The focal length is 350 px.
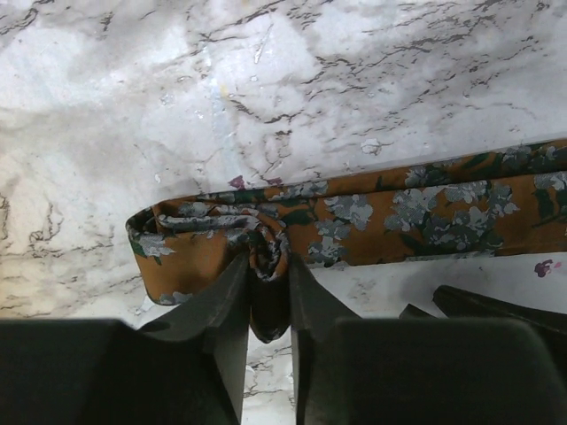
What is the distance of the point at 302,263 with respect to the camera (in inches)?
5.13

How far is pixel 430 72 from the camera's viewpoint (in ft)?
0.46

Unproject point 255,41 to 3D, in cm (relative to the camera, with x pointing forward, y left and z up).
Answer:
(14.0, 1.3, 7.1)

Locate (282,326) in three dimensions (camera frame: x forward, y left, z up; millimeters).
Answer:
(137, 2, -43)

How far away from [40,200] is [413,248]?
7.14 inches

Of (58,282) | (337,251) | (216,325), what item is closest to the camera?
(216,325)

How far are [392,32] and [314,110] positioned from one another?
4.2cm

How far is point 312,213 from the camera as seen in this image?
0.487 ft

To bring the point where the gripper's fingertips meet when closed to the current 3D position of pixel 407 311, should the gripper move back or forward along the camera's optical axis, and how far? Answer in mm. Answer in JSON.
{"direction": "forward", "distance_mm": 26}

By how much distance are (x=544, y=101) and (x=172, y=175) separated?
163 millimetres

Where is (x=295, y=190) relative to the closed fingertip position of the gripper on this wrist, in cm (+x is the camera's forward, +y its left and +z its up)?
(0.8, -1.1, 3.1)

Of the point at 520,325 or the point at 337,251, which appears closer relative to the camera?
the point at 520,325

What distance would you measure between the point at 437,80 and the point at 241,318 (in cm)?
12.1

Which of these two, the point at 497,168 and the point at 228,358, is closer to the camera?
the point at 228,358

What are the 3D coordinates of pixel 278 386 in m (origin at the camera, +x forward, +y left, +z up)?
(0.207, 0.005, -0.102)

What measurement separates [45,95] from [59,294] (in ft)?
0.35

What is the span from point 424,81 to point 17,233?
212 mm

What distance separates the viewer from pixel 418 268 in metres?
0.17

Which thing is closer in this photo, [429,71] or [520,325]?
[520,325]

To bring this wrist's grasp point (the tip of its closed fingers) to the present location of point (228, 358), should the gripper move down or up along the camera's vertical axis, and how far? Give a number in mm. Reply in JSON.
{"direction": "down", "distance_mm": 19}

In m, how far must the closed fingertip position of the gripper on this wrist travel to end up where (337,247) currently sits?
0.03

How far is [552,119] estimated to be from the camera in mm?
143

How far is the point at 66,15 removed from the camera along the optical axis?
0.463 ft

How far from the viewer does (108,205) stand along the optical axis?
0.17 meters

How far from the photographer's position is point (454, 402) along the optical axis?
0.097ft

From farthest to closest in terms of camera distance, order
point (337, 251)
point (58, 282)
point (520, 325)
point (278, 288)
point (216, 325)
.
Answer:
point (58, 282) > point (337, 251) > point (278, 288) > point (216, 325) > point (520, 325)

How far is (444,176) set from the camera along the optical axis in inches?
5.84
